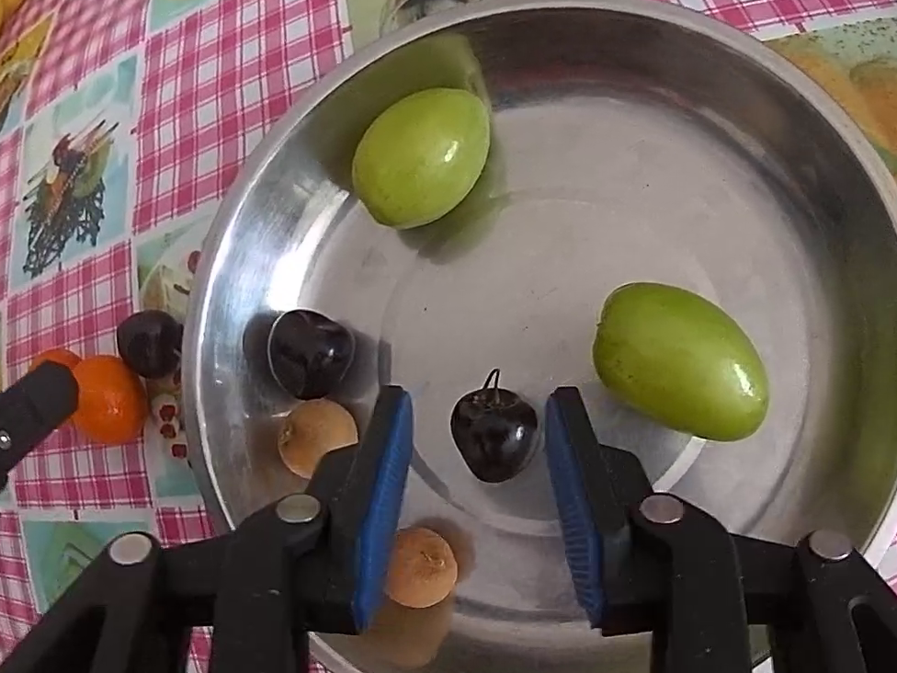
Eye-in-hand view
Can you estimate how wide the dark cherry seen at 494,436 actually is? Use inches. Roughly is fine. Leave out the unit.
1
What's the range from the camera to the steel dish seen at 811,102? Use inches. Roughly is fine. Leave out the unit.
6
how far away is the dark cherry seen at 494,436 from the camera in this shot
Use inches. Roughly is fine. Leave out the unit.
6
